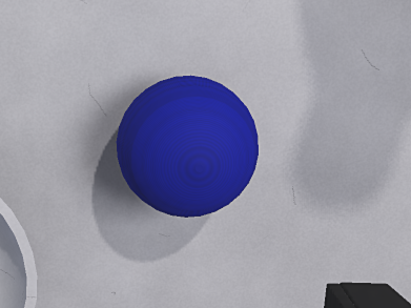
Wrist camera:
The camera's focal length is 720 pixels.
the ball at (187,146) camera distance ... 0.183 metres
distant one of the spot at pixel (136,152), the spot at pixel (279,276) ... The spot at pixel (279,276)
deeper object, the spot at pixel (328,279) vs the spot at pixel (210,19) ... The spot at pixel (328,279)
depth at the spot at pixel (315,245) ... 0.243 metres
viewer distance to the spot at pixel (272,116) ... 0.227 metres
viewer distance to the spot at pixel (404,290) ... 0.254 metres
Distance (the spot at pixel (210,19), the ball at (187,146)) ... 0.049 metres
